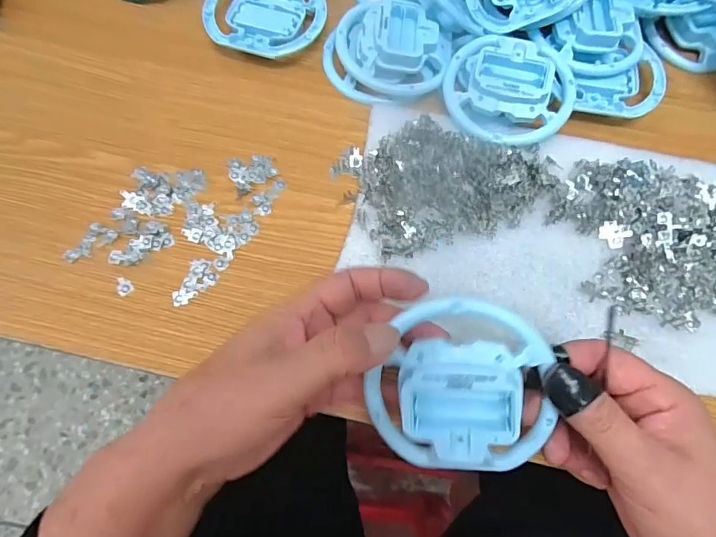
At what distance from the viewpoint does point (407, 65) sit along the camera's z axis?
1.201ft

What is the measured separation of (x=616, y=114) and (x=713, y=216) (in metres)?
0.110

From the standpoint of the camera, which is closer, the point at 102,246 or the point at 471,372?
the point at 471,372

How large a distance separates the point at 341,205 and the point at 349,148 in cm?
5.1

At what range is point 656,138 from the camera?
368 millimetres

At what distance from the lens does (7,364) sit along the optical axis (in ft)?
3.755

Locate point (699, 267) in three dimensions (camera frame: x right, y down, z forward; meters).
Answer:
(0.246, -0.001, 0.311)

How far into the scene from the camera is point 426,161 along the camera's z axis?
337 mm

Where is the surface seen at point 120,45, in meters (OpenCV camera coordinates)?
(-0.219, -0.207, 0.415)

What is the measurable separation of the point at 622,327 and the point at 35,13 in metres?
0.581

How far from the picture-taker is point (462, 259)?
0.320 meters

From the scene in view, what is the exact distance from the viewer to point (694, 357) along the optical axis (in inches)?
11.82

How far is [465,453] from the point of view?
0.237 metres

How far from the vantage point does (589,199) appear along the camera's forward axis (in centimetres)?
33.2

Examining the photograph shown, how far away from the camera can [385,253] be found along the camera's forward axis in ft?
1.042

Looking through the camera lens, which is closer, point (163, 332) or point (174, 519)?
point (174, 519)

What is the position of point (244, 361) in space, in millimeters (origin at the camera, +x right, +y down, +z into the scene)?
(-53, 43, 215)

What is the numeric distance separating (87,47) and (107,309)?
26.0 cm

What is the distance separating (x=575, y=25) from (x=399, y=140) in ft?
0.608

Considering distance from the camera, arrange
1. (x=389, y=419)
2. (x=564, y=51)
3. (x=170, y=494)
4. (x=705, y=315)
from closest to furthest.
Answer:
(x=170, y=494) < (x=389, y=419) < (x=705, y=315) < (x=564, y=51)

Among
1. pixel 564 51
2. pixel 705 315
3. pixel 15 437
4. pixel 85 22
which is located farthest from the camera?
pixel 15 437

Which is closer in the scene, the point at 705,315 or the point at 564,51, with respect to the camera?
the point at 705,315

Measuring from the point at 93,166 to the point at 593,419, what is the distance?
39.8 centimetres
